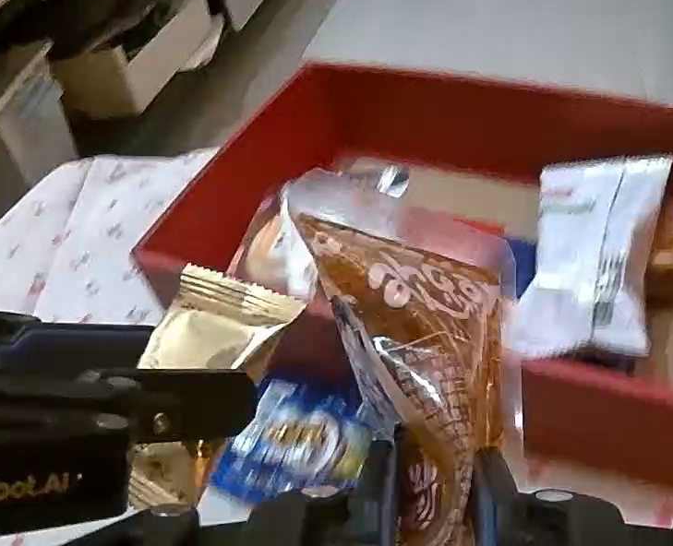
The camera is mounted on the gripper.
**Question:** how far away is point (368, 533) from point (292, 469)
In inches, please. Answer in JSON.
**Answer:** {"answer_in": 8.5}

**Question:** Find the distance between point (329, 541) and the camera. In inches, please. Answer in JSON.
**Answer:** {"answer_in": 3.5}

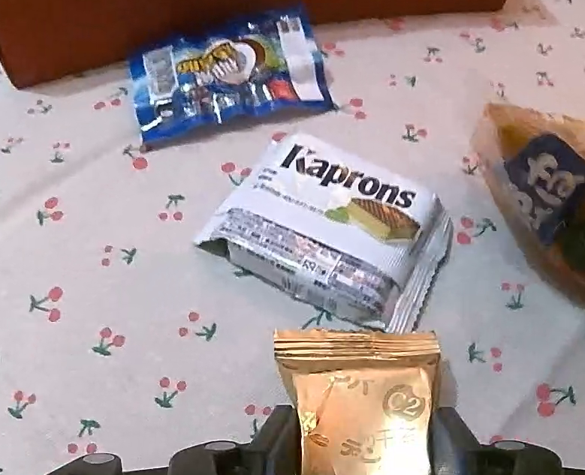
**Question:** how far away is point (429, 440) from point (278, 12)
In inches, please. Answer in JSON.
**Answer:** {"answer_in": 8.7}

**Question:** Find the distance between point (56, 272) and the camera. In inches, please. Answer in JSON.
**Answer:** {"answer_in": 8.2}

